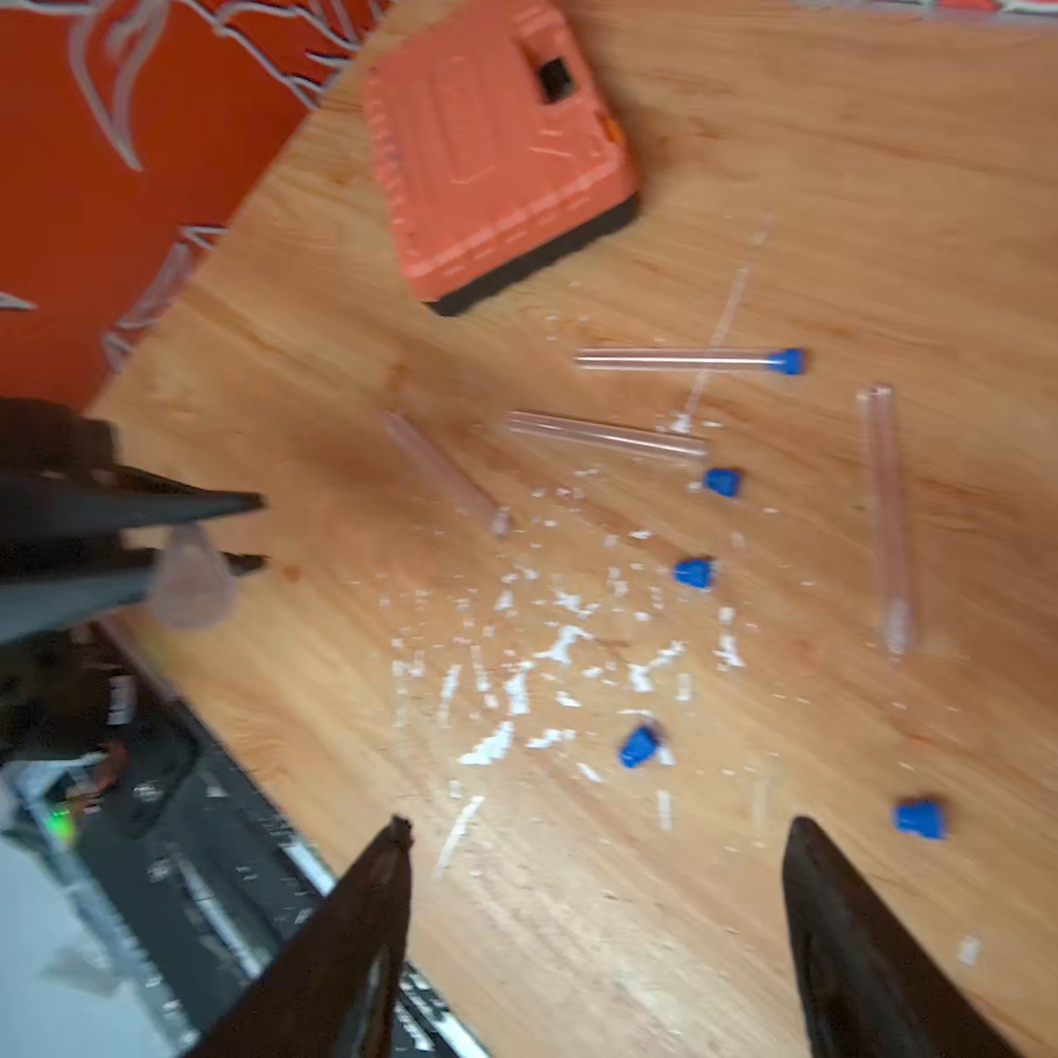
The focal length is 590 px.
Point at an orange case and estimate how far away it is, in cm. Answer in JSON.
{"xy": [504, 170], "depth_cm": 45.4}
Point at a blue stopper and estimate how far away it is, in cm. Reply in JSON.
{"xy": [921, 821], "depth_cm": 28.6}
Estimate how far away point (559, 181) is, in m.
0.437
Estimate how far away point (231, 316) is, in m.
0.582
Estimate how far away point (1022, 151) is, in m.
0.398
